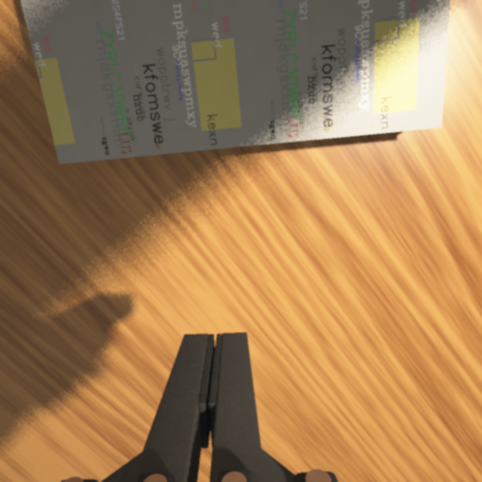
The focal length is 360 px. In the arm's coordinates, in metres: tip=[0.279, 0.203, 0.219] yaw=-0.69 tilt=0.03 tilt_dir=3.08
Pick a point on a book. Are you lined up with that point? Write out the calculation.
Book: pixel (233, 71)
Where the gripper would land: (234, 229)
Gap right in the picture ≈ 0.004 m
Gap up in the picture ≈ 0.105 m
Picture right, in the arm's axes = (cos(yaw), sin(yaw)) = (cos(-0.69), sin(-0.69)) = (0.771, -0.637)
Picture up, in the arm's axes = (-sin(yaw), cos(yaw)) = (0.637, 0.771)
Move = gap right · picture right + gap up · picture up = 0.004 · (0.771, -0.637) + 0.105 · (0.637, 0.771) = (0.070, 0.078) m
Goal = tip + move = (0.279, 0.203) + (0.070, 0.078) = (0.349, 0.281) m
Distance to move = √(0.070² + 0.078²) = 0.105 m
Lined up (within 0.02 m)? 0.105 ≥ 0.02, so no
